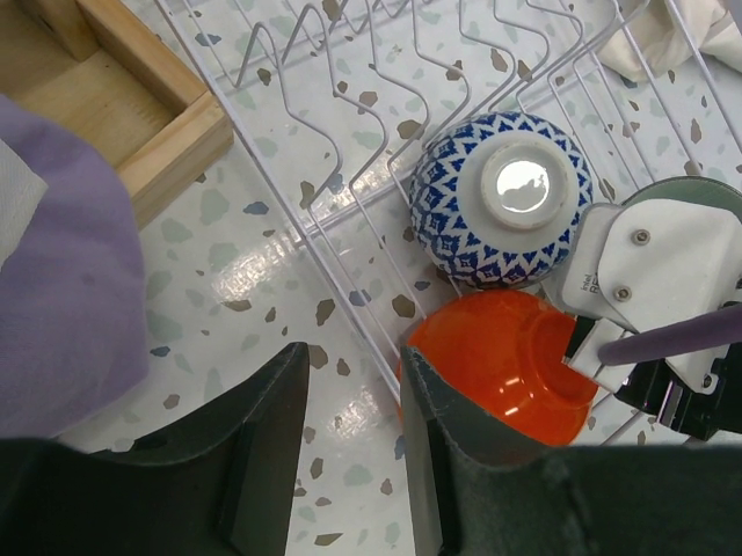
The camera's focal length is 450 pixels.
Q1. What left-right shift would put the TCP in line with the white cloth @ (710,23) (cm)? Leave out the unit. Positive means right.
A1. 26.2

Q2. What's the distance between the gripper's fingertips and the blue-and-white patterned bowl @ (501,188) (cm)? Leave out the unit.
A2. 14.8

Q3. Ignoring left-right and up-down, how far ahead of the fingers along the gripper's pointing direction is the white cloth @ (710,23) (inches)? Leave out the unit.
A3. 11.4

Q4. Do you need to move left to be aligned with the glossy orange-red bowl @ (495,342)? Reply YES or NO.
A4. NO.

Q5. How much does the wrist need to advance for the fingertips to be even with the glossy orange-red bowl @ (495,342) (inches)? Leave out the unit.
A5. 2.1

